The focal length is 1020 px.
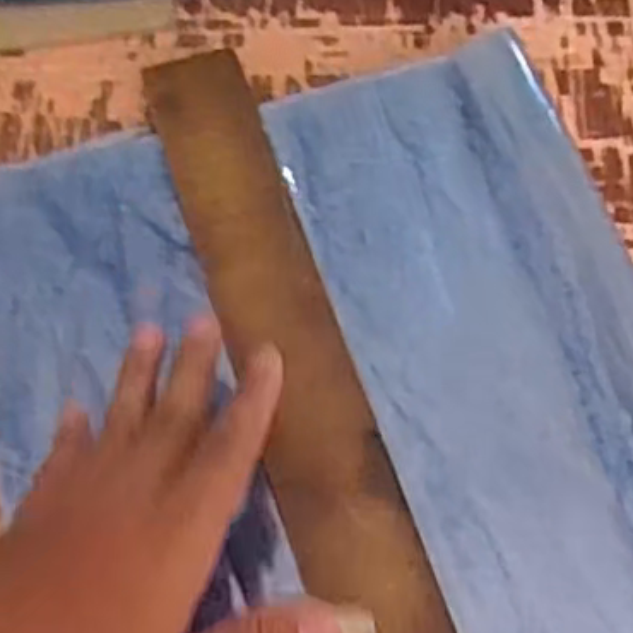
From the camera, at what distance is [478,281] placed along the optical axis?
0.440 m

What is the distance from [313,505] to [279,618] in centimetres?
6.8

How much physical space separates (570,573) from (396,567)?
0.211 ft

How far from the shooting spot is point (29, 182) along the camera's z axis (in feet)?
1.557

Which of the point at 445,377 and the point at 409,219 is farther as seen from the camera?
the point at 409,219

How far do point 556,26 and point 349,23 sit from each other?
0.341 feet

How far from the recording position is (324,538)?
379 millimetres

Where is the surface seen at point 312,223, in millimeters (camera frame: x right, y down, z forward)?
(-2, -40, 461)

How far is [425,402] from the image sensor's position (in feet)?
1.339

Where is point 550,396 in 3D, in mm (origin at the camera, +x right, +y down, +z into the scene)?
(94, 33, 411)

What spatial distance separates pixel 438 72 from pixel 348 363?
163 millimetres

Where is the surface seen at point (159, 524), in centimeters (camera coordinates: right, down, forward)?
(-5.0, 6.7, 31.8)

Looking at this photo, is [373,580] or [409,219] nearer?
[373,580]

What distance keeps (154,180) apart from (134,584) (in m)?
0.224

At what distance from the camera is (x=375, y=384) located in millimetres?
414

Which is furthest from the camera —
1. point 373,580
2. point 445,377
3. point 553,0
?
point 553,0

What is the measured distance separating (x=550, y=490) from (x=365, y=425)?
0.076m

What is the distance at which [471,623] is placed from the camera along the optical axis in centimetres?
36.1

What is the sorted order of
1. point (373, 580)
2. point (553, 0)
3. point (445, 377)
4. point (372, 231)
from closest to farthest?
point (373, 580) < point (445, 377) < point (372, 231) < point (553, 0)

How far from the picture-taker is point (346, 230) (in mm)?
460

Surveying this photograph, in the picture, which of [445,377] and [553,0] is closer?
[445,377]

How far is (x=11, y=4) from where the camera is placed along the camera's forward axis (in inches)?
21.63

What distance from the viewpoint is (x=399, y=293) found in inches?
17.34
